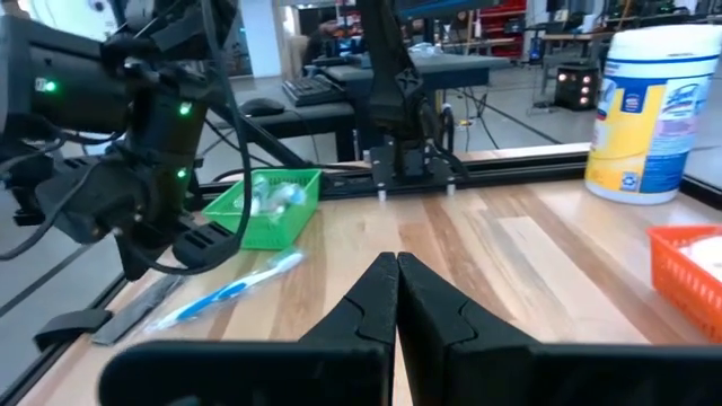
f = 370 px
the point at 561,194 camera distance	53.4cm
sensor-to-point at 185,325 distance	34.5cm
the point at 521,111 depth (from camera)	419.5cm
